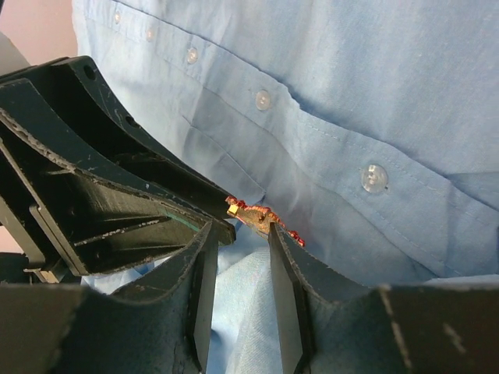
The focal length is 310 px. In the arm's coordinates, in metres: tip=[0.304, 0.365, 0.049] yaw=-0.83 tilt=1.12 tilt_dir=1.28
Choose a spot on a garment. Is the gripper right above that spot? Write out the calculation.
Garment: pixel (279, 97)
Going straight down, the gripper lands at: (254, 229)
Offset right in the picture ≈ 0.003 m
Offset up in the picture ≈ 0.069 m
Picture right, in the arm's axes = (cos(yaw), sin(yaw)) = (cos(-0.83), sin(-0.83)) = (0.675, -0.738)
Picture up, in the arm's axes = (-sin(yaw), cos(yaw)) = (0.738, 0.675)
Move = offset right × picture right + offset up × picture up = 0.003 × (0.675, -0.738) + 0.069 × (0.738, 0.675) = (0.053, 0.044) m
Goal = tip + move = (0.304, 0.365) + (0.053, 0.044) = (0.357, 0.409) m
Length of the move = √(0.053² + 0.044²) = 0.069 m
Lined up (within 0.02 m)? 0.069 ≥ 0.02, so no
